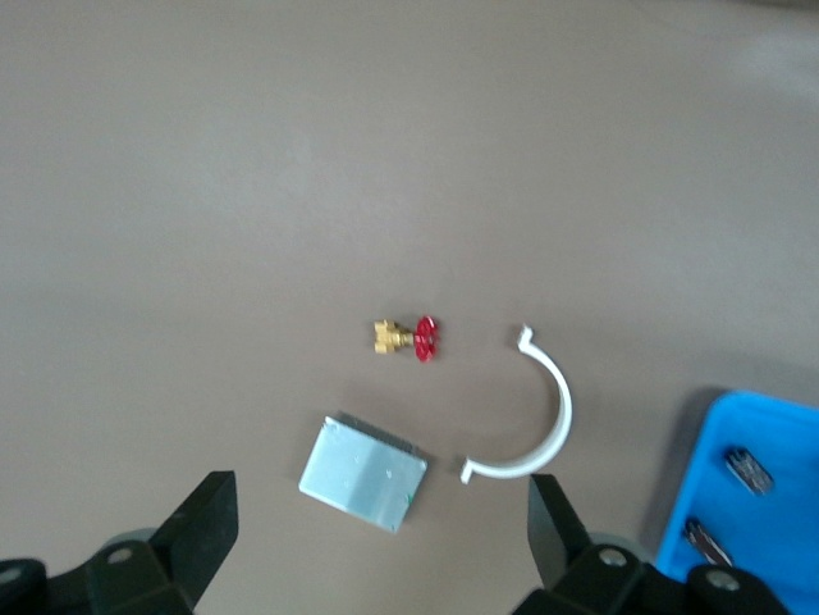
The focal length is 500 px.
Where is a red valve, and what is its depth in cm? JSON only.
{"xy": [425, 336], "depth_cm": 55.5}
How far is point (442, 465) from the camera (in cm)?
61.4
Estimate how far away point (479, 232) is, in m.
0.578
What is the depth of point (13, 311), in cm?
64.1
